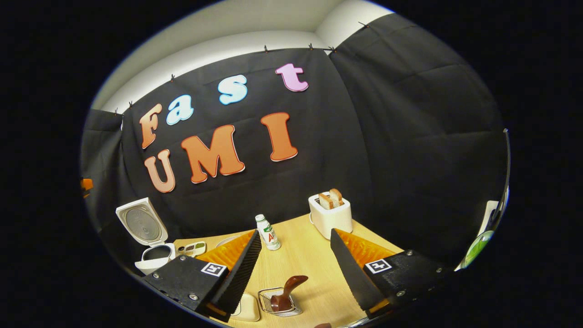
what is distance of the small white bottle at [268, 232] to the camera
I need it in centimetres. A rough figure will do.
Approximately 53 centimetres.
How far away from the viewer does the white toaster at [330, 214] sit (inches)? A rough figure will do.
Around 19 inches.
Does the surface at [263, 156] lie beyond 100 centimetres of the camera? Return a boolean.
false
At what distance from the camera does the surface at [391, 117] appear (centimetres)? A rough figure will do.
The camera is 70 centimetres from the surface at [391, 117].
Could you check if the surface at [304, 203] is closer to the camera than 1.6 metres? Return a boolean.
true
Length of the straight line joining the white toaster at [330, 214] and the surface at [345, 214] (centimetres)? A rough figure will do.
Around 6 centimetres, point to point.
